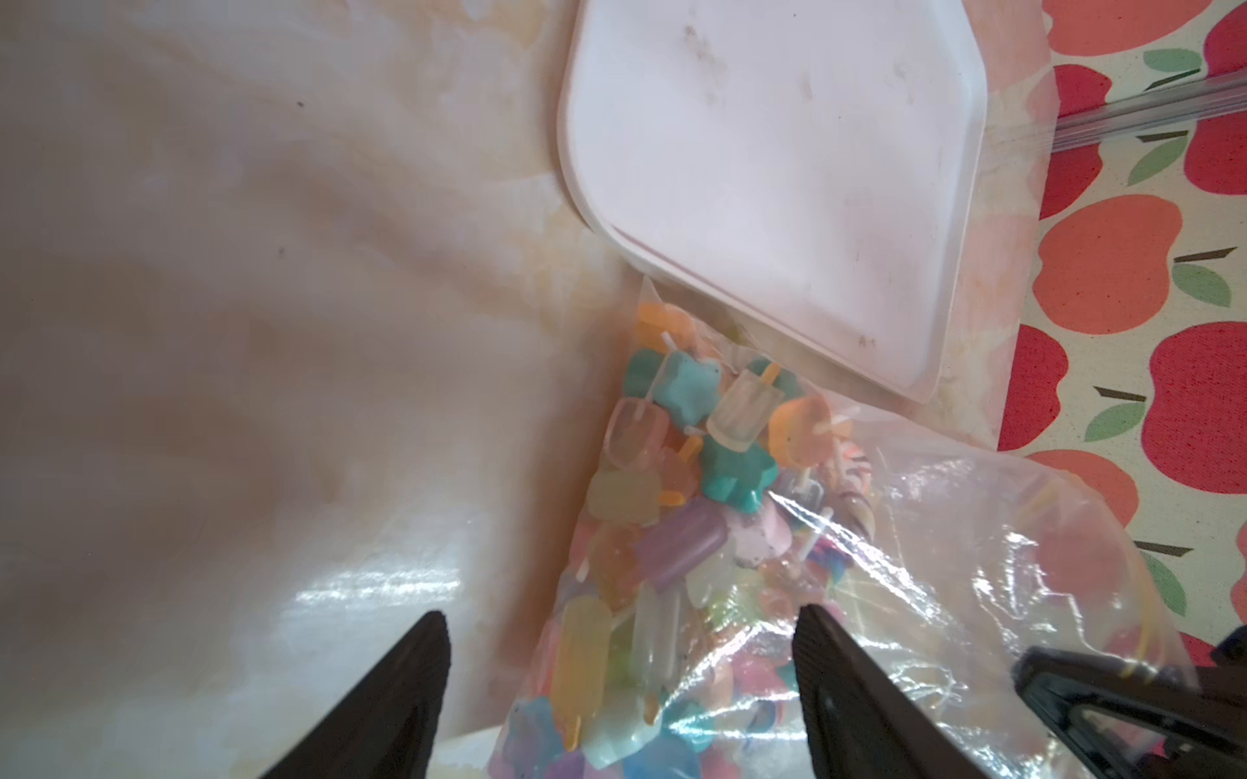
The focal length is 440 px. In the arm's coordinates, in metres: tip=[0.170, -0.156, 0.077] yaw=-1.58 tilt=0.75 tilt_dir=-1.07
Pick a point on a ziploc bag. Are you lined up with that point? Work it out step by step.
Ziploc bag: pixel (768, 498)
Where the gripper would land if lowered straight down: (492, 522)
Gap right in the image: about 0.072 m
Gap up in the image: about 0.008 m
Image right, in the arm's axes = (cos(yaw), sin(yaw)) = (cos(-1.58), sin(-1.58)) = (-0.009, -1.000)
Image up, in the arm's axes = (-sin(yaw), cos(yaw)) = (1.000, -0.009)
Move = gap right * image right + gap up * image up = 0.072 * (-0.009, -1.000) + 0.008 * (1.000, -0.009) = (0.007, -0.072) m
Target = tip + move = (0.170, -0.156) + (0.007, -0.072) = (0.177, -0.228) m
Length of the move = sqrt(0.007^2 + (-0.072)^2) = 0.072 m
Lined up (within 0.02 m)? 0.072 >= 0.02, so no
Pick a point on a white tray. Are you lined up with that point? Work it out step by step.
White tray: pixel (773, 134)
Where the gripper would land if lowered straight down: (492, 522)
Gap right in the image: about 0.146 m
Gap up in the image: about 0.146 m
Image right, in the arm's axes = (cos(yaw), sin(yaw)) = (cos(-1.58), sin(-1.58)) = (-0.009, -1.000)
Image up, in the arm's axes = (-sin(yaw), cos(yaw)) = (1.000, -0.009)
Move = gap right * image right + gap up * image up = 0.146 * (-0.009, -1.000) + 0.146 * (1.000, -0.009) = (0.145, -0.147) m
Target = tip + move = (0.170, -0.156) + (0.145, -0.147) = (0.315, -0.303) m
Length of the move = sqrt(0.145^2 + (-0.147)^2) = 0.206 m
Lined up (within 0.02 m)? 0.206 >= 0.02, so no
